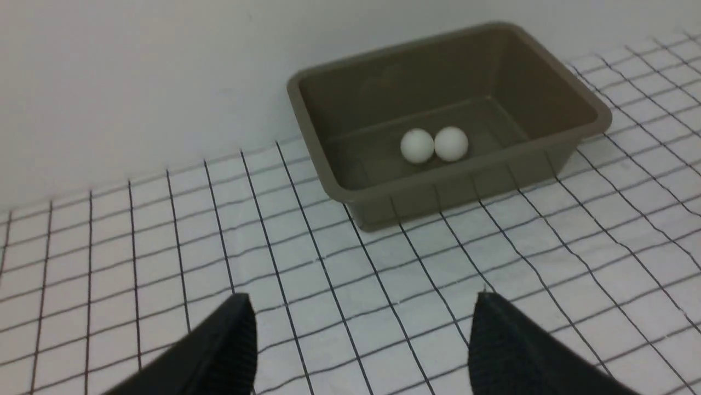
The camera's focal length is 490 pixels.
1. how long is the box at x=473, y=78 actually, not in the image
29.0 cm end to end.
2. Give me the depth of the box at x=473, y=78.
Approximately 63.6 cm.
